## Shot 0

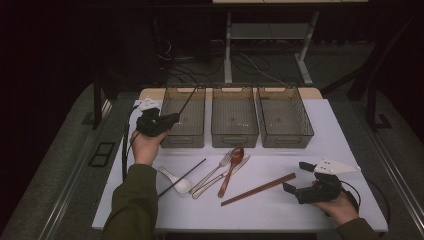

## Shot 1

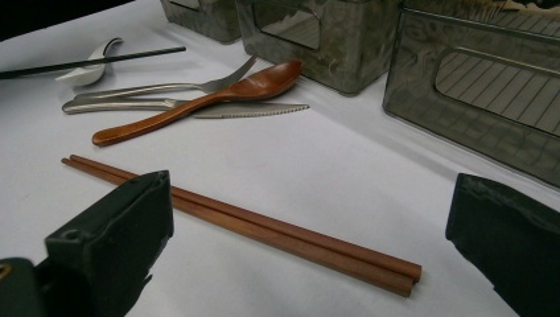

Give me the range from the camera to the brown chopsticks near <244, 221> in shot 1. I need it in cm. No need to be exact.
Approximately 16cm.

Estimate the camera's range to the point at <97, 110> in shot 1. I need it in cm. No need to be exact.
Approximately 27cm.

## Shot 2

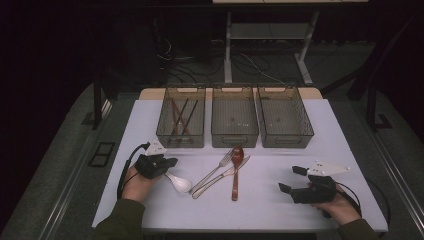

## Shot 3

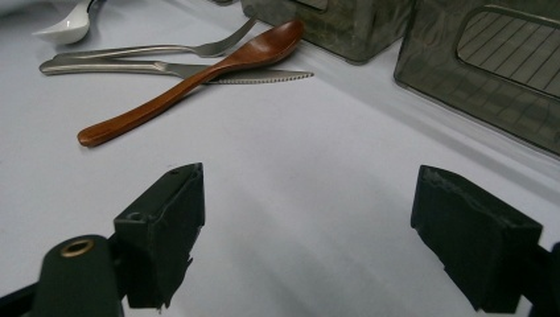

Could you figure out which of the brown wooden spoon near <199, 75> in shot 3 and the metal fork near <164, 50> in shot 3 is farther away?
The metal fork.

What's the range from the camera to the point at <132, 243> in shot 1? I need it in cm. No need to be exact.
Approximately 7cm.

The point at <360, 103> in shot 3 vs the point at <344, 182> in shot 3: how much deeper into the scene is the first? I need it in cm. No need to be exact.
Approximately 4cm.

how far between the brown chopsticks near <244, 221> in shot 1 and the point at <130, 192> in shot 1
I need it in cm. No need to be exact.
Approximately 10cm.

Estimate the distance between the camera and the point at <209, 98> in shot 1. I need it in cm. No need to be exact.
Approximately 24cm.

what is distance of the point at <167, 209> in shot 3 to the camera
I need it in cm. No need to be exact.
Approximately 7cm.

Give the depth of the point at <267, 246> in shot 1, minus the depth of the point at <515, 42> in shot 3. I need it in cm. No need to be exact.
-7cm.

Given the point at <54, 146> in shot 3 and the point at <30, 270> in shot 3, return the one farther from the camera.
The point at <54, 146> in shot 3.

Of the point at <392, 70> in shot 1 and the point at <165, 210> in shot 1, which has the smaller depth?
The point at <165, 210> in shot 1.

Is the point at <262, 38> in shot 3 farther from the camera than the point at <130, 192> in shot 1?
Yes.

